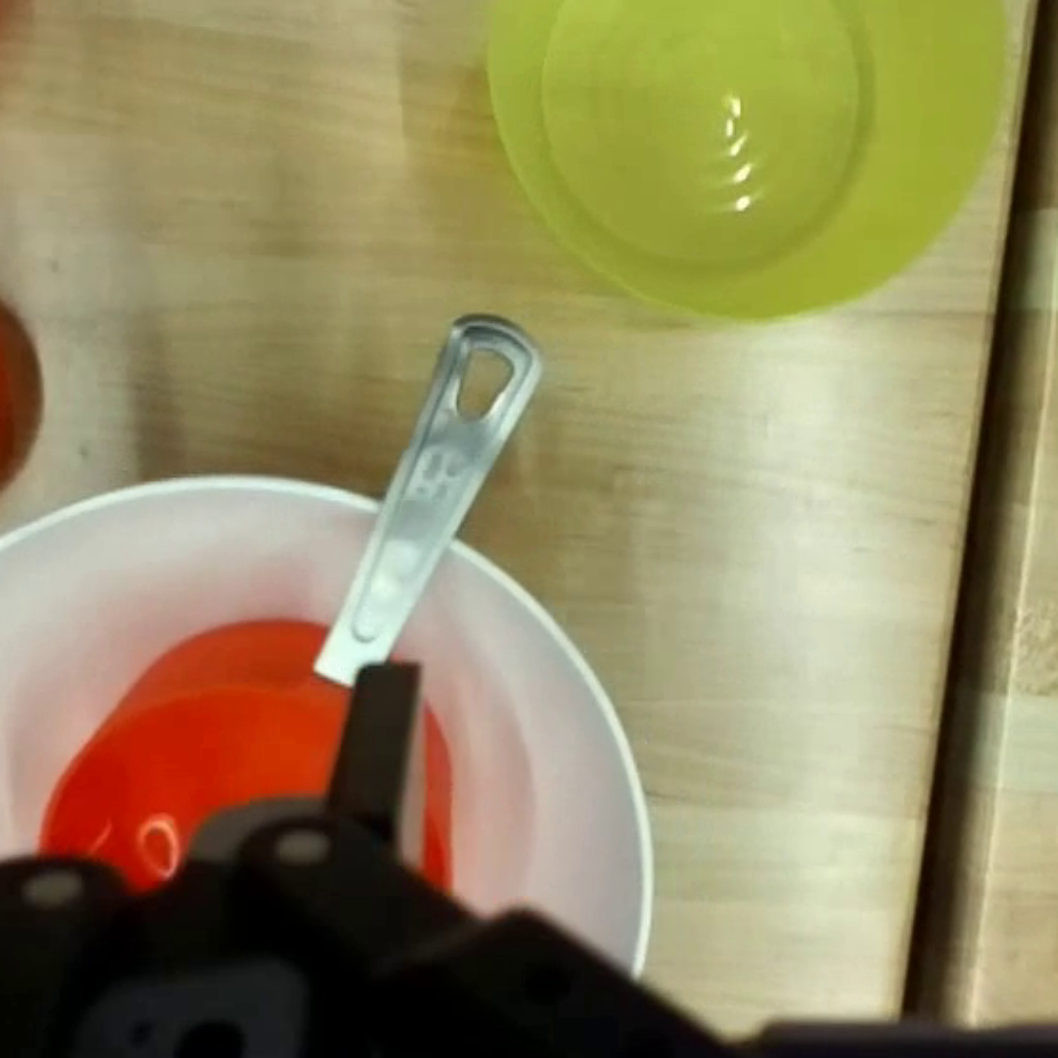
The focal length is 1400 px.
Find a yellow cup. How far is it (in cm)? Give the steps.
Pixel: (744, 50)
Endpoints: (493, 104), (999, 104)
Apparent span = 999 - 493 = 506 px
Real span ≈ 11.9 cm
Distance from the camera = focal length · real span / apparent span = 1400 · 11.9 / 506 = 32.9 cm
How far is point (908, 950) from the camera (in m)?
0.40
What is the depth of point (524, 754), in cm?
32.1
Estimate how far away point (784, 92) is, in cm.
35.7
